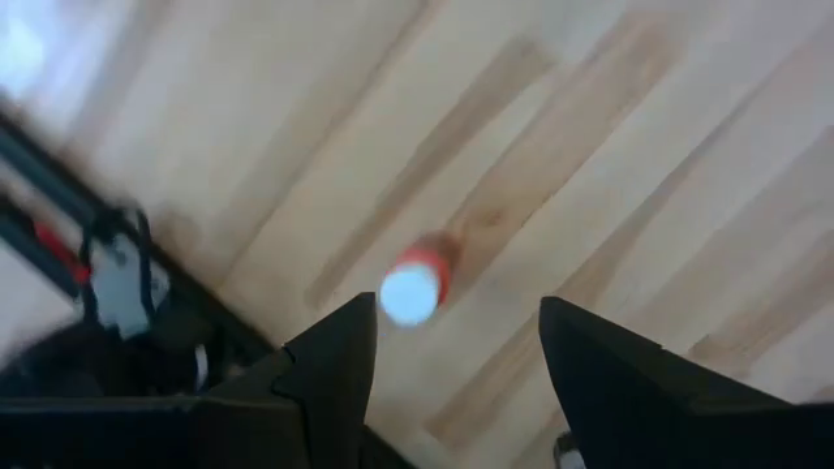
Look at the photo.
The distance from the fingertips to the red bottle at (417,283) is 0.086 m.
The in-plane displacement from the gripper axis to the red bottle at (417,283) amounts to 0.012 m left and 0.030 m down.
